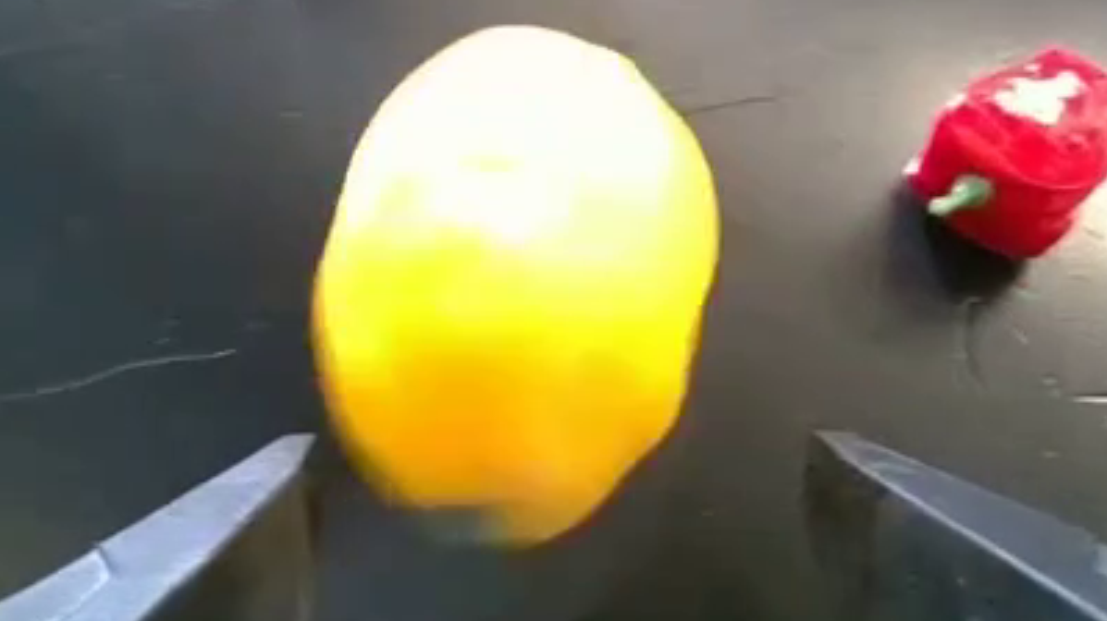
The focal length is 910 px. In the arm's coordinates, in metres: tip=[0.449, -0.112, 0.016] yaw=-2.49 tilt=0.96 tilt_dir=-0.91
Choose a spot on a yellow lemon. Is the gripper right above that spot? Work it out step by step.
Yellow lemon: at (517, 259)
Going straight down, the gripper lands at: (585, 473)
Gap right in the image ~ -0.009 m
Gap up in the image ~ 0.010 m
Image right, in the arm's axes = (cos(yaw), sin(yaw)) = (cos(-2.49), sin(-2.49)) = (-0.795, -0.606)
Image up, in the arm's axes = (-sin(yaw), cos(yaw)) = (0.606, -0.795)
Move = gap right * image right + gap up * image up = -0.009 * (-0.795, -0.606) + 0.010 * (0.606, -0.795) = (0.013, -0.002) m
Goal = tip + move = (0.449, -0.112) + (0.013, -0.002) = (0.462, -0.114) m
Length of the move = sqrt(0.013**2 + (-0.002)**2) = 0.013 m
Lined up (within 0.02 m)? 0.013 < 0.02, so yes
